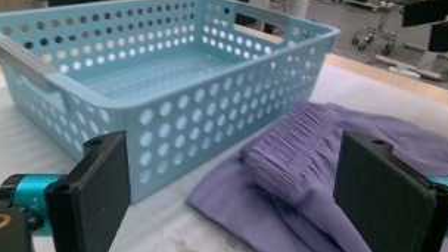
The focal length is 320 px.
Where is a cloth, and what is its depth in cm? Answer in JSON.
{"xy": [264, 193], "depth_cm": 23.2}
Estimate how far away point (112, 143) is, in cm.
9.2
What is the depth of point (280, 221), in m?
0.21
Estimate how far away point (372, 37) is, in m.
2.87
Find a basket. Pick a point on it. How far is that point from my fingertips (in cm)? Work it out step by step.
Where the fingertips would meet: pixel (233, 154), depth: about 11.2 cm
Basket: pixel (146, 67), depth: about 41.9 cm
Forward = object depth - fingertip depth = 41.9 - 11.2 = 30.7 cm
Right of the fingertips: about -8.6 cm
Down from the fingertips: about -10.9 cm
Distance = sqrt(forward^2 + right^2 + down^2) = sqrt(30.7^2 + (-8.6)^2 + (-10.9)^2) = 33.7 cm
